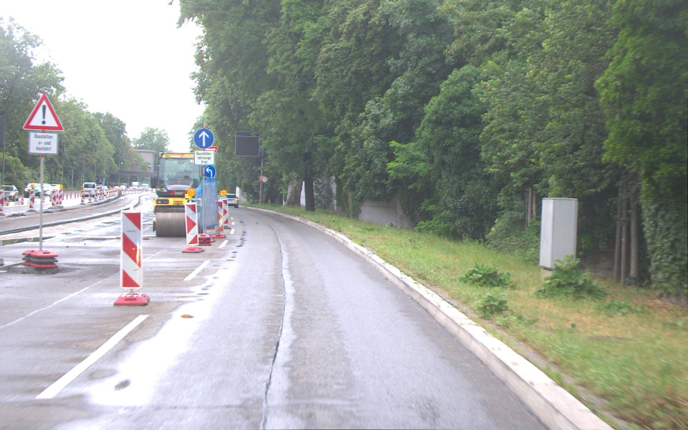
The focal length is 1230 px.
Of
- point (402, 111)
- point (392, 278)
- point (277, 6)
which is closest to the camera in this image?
point (392, 278)

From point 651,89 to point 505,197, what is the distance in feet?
59.5

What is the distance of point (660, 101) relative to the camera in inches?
602

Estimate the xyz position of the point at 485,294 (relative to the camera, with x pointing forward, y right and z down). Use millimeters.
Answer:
(15915, 1868, 1082)

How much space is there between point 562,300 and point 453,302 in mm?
1445

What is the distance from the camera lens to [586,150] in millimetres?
24364

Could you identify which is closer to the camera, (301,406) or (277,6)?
(301,406)

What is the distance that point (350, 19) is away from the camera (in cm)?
5254

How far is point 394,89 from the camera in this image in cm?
5024

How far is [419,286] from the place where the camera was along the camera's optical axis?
18587mm

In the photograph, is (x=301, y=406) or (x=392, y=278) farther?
(x=392, y=278)

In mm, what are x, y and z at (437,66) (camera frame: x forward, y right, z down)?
(46211, 3603, -5391)

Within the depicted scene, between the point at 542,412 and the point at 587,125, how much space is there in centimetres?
1500

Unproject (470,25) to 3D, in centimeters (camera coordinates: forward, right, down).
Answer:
(4308, 451, -644)

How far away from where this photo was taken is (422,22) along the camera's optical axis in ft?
142

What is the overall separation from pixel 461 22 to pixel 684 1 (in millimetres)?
28521

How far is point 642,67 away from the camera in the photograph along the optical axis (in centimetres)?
1540

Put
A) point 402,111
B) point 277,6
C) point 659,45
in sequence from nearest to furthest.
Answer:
point 659,45 < point 402,111 < point 277,6

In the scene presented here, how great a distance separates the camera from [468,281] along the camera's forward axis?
18240 mm

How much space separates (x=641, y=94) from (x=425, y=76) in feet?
96.0

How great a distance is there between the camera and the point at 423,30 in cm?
4457

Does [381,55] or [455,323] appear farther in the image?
[381,55]

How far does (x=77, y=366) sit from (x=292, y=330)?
3.22 meters
